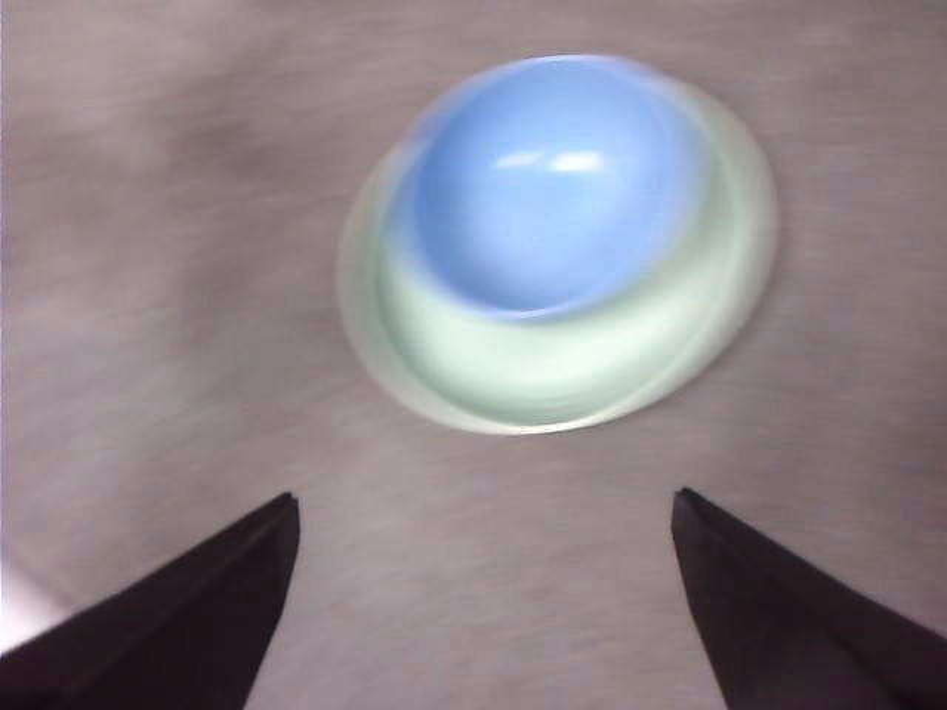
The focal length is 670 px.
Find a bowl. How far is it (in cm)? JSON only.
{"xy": [548, 184], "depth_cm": 36.9}
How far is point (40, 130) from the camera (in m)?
0.475
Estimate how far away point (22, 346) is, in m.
0.412
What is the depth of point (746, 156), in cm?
35.0
